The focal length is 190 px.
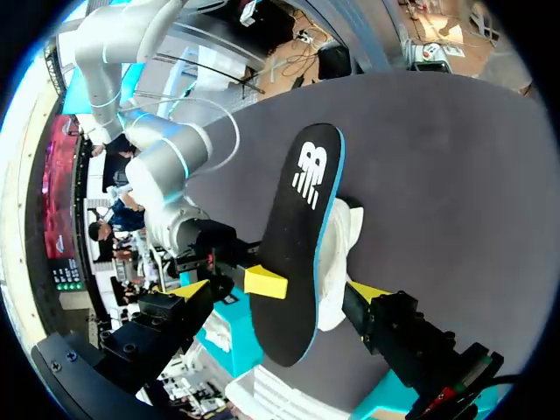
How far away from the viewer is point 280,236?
169 mm

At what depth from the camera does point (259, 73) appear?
5.285ft

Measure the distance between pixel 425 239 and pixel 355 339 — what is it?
10.87 inches

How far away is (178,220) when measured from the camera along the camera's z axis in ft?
0.849

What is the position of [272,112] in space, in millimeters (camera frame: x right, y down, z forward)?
(-18, -301, 489)

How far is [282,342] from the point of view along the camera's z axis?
0.533 feet

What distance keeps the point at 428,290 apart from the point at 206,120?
9.637 feet

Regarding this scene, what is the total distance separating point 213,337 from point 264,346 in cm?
55.9

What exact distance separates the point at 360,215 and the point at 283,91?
156.9cm

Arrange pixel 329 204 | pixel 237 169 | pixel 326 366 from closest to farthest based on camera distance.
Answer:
pixel 329 204, pixel 326 366, pixel 237 169

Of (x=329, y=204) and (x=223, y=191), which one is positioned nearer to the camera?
(x=329, y=204)

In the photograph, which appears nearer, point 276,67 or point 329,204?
point 329,204

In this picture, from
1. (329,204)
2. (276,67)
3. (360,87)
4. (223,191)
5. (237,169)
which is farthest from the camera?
(276,67)

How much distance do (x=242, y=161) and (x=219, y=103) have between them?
2146 mm

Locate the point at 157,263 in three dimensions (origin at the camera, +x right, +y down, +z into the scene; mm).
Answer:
(-1343, 553, 1695)

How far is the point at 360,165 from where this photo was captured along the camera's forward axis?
0.339 m

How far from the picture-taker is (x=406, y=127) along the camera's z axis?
265 millimetres

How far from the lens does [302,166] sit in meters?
0.162

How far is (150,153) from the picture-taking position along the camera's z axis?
10.44 inches

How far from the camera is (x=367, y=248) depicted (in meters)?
0.333

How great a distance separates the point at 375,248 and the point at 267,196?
0.312 m

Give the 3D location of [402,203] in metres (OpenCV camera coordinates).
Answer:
(0.227, -0.020, 0.286)

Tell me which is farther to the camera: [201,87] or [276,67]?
[201,87]
